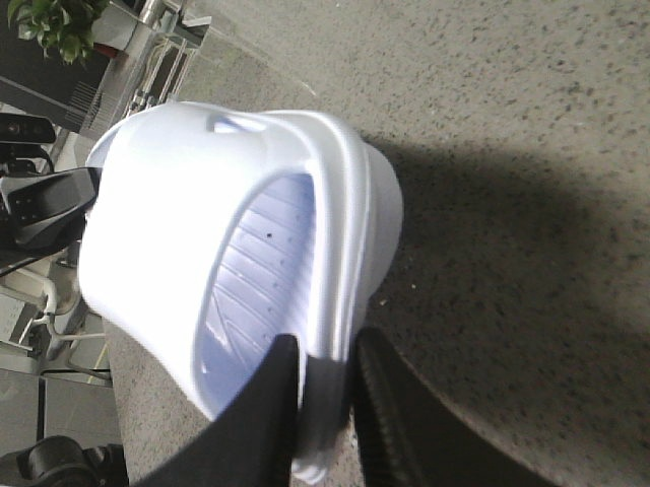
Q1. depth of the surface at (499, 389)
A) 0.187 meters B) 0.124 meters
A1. A) 0.187 meters

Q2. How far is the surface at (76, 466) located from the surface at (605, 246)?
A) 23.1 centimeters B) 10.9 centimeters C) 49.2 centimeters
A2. C) 49.2 centimeters

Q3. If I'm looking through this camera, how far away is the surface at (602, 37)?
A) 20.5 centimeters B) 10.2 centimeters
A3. A) 20.5 centimeters

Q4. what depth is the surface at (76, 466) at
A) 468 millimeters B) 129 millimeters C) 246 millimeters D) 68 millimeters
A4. A) 468 millimeters

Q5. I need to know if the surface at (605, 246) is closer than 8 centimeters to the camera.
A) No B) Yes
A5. A) No

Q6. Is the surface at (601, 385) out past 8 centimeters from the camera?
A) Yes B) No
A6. A) Yes

